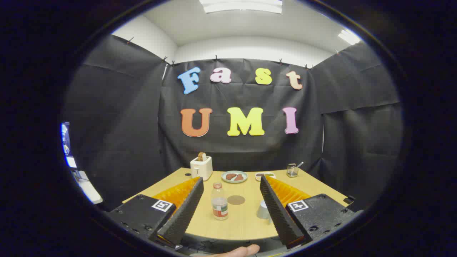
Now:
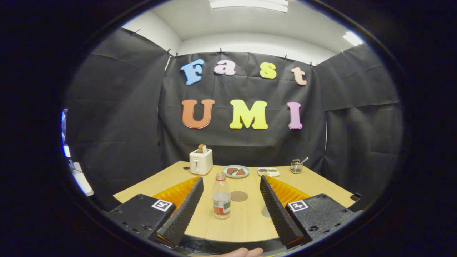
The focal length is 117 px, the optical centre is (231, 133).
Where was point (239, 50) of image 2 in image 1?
[234, 56]
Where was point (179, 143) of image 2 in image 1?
[180, 151]
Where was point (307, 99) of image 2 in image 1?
[303, 103]
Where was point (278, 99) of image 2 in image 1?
[274, 105]
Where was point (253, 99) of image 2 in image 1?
[249, 106]
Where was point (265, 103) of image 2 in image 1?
[261, 110]
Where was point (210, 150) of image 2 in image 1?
[209, 158]
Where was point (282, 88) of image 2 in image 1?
[278, 93]
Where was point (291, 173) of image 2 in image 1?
[287, 177]
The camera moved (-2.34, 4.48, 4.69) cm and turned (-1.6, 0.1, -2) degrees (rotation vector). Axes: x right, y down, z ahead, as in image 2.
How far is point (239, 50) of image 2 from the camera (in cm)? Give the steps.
In image 1: (234, 56)
Lens distortion: too large to triangulate
Estimated depth ≈ 110.0 cm
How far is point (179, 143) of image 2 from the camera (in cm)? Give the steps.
In image 1: (180, 151)
Lens distortion: too large to triangulate
Estimated depth ≈ 103.1 cm
